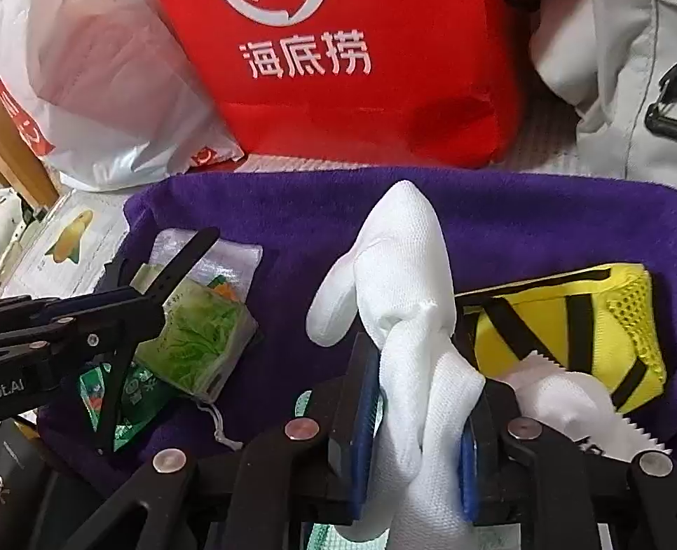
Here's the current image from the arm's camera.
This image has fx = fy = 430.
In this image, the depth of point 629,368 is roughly 11.2 centimetres.
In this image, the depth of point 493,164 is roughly 25.8 centimetres.
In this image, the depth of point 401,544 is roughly 7.8 centimetres.
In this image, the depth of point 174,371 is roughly 20.4 centimetres.
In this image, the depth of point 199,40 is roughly 26.2 centimetres.
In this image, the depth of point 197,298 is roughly 22.4 centimetres.
